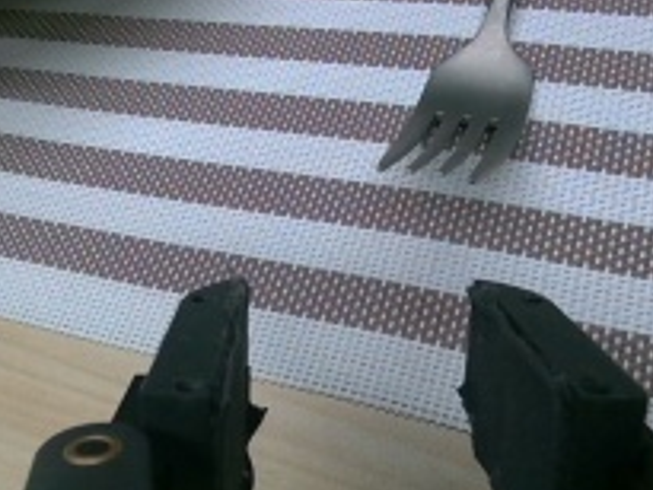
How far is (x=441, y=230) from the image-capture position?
0.143m

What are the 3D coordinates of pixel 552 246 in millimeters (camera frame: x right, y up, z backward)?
(44, 0, -137)

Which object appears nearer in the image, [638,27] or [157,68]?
[638,27]

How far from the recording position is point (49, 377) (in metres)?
0.142

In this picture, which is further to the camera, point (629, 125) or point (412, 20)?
point (412, 20)

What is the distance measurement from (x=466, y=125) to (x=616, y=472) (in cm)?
9.7

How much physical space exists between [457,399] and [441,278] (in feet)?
0.082

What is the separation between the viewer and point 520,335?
0.082m

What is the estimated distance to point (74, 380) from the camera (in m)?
0.140

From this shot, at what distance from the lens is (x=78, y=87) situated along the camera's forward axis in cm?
18.6

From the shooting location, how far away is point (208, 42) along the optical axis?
0.186 m

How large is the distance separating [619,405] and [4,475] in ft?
0.382

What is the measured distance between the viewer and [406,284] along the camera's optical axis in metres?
0.138

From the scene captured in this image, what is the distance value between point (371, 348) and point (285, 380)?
0.018m

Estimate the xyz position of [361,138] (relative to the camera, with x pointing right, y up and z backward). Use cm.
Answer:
(0.8, 2.4, -16.0)

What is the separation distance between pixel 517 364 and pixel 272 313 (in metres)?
0.069

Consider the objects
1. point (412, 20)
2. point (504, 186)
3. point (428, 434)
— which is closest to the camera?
point (428, 434)

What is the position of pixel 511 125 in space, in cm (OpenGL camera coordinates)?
(3.9, 2.5, -15.0)

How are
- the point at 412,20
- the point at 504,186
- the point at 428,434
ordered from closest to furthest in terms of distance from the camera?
the point at 428,434 < the point at 504,186 < the point at 412,20

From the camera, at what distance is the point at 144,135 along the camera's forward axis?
17.3 cm

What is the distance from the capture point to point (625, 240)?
13.5 cm

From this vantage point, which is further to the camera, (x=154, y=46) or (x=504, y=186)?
(x=154, y=46)

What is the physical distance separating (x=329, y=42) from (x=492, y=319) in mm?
110
